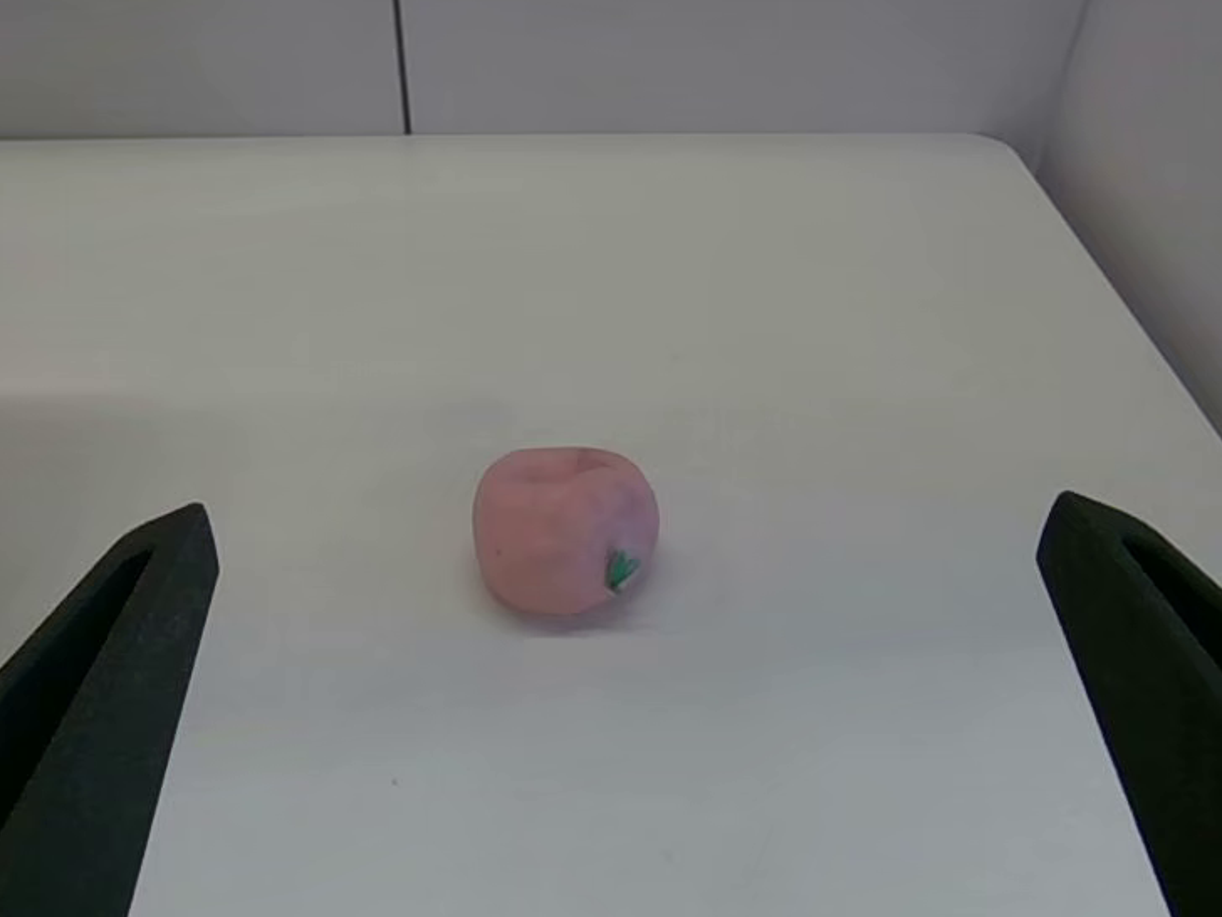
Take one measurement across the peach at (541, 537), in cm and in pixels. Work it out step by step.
True size ≈ 6.4 cm
Opposite edges: (474, 537), (658, 537)
Size in pixels = 658 − 474 = 184 px
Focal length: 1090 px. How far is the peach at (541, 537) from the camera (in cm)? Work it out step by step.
Depth = focal length × true size ÷ size in pixels = 1090 × 6.4 ÷ 184 = 37.9 cm
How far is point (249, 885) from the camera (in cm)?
32.0
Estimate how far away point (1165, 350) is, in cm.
53.8
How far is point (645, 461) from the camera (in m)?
0.453
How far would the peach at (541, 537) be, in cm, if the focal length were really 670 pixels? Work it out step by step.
Depth = focal length × true size ÷ size in pixels = 670 × 6.4 ÷ 184 = 23.3 cm
